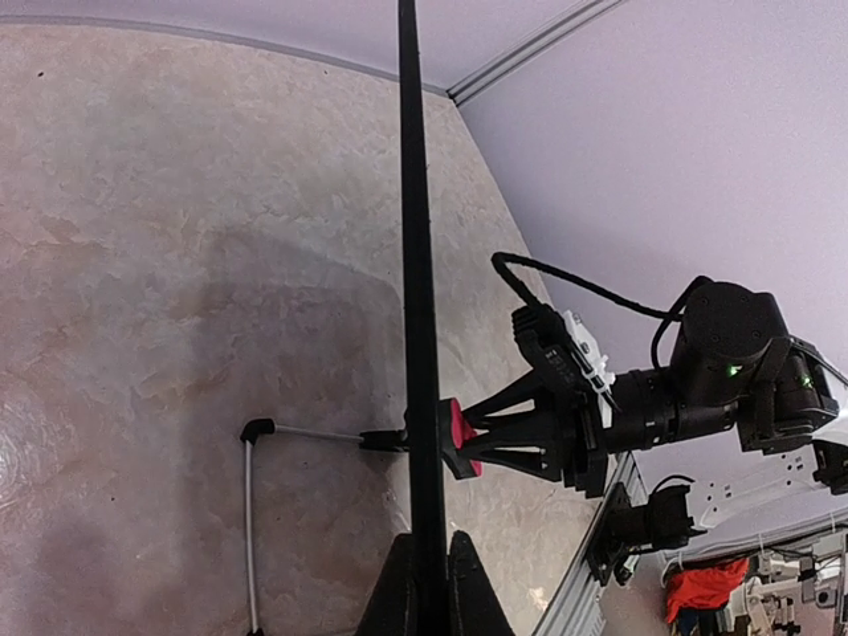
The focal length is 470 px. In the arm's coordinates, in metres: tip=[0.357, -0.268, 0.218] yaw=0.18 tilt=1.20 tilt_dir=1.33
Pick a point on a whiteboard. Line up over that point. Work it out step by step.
Whiteboard: at (420, 265)
Going straight down, the gripper lands at: (162, 547)
Error right in the image ≈ -0.021 m, after correcting for the viewing angle (in raw pixels, the point is right of the landing spot)
Error up in the image ≈ 0.056 m
Image right, in the arm's axes = (cos(yaw), sin(yaw)) = (cos(0.18), sin(0.18)) = (0.984, 0.179)
Image up, in the arm's axes = (-sin(yaw), cos(yaw)) = (-0.179, 0.984)
Move = error right × image right + error up × image up = -0.021 × (0.984, 0.179) + 0.056 × (-0.179, 0.984) = (-0.031, 0.051) m
Target = tip + move = (0.357, -0.268) + (-0.031, 0.051) = (0.326, -0.217) m
Distance to move = √((-0.031)² + 0.051²) = 0.060 m
Lined up before moving (within 0.02 m)? 0.060 ≥ 0.02, so no
